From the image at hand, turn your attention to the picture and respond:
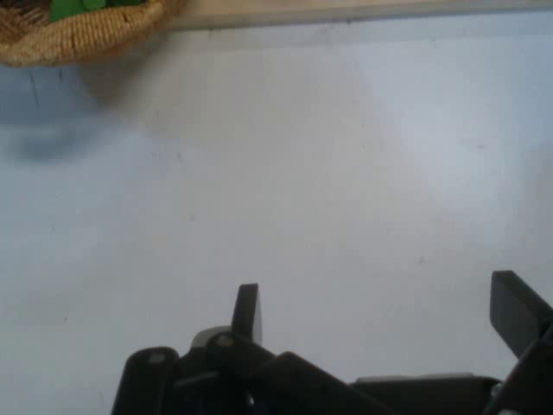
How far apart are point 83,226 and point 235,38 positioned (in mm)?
189

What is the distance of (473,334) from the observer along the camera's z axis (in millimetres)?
394

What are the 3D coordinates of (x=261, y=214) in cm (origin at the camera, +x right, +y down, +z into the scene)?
(-1.2, 0.6, 40.3)

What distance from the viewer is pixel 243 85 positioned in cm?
41.6

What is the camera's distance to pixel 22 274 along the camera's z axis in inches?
15.51

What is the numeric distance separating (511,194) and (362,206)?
11.5cm

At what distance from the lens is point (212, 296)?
15.52 inches

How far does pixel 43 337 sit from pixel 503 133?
38.3cm

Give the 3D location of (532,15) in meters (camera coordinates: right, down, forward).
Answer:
(0.207, -0.155, 0.428)

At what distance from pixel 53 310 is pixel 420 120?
0.315 meters

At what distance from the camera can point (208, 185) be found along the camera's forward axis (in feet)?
1.329

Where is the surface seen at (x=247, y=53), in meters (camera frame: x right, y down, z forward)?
(-0.024, -0.123, 0.420)

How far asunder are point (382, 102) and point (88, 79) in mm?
233

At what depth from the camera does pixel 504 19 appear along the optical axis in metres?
0.427

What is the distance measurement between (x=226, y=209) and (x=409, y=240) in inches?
5.60

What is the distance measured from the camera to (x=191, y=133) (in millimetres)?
411

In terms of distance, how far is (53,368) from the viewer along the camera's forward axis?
38.6 cm

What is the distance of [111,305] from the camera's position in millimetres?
392
